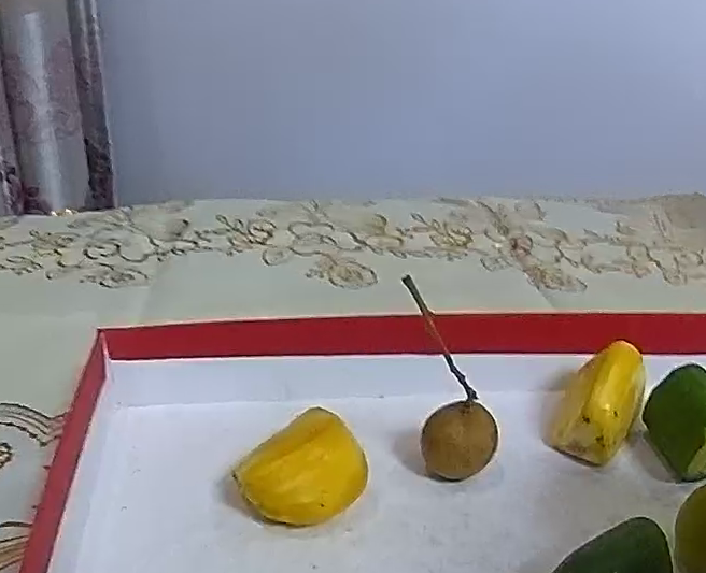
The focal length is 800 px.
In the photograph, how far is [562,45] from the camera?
1013 millimetres

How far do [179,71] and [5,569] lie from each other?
103.0 cm

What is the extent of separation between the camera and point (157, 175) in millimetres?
1229

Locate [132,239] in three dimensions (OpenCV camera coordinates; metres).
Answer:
(-0.129, -0.029, 0.465)

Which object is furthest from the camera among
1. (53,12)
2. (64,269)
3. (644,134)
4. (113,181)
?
(113,181)

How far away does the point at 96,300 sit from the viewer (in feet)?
1.289

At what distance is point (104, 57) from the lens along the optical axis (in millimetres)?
1176

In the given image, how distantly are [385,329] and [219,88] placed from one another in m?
0.916

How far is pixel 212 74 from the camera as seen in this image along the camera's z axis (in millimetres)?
1151

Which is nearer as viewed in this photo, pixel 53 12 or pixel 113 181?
pixel 53 12

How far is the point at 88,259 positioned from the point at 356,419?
0.214 m

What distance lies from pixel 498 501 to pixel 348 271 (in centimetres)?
18.9

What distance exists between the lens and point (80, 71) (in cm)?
115.8

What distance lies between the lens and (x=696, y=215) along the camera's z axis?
1.859ft

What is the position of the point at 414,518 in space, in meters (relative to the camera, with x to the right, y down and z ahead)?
(0.022, 0.075, 0.257)

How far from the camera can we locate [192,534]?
0.245 meters

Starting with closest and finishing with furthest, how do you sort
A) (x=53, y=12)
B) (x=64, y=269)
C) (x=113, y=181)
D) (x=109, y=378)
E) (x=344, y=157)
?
(x=109, y=378), (x=64, y=269), (x=53, y=12), (x=344, y=157), (x=113, y=181)

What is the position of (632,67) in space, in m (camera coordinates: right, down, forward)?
(0.376, -0.295, 0.999)

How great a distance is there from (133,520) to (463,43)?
921 mm

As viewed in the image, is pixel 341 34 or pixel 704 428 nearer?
pixel 704 428

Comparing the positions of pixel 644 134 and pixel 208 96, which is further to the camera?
pixel 208 96

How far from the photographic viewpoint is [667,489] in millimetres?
278

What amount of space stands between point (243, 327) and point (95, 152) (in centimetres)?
97.9
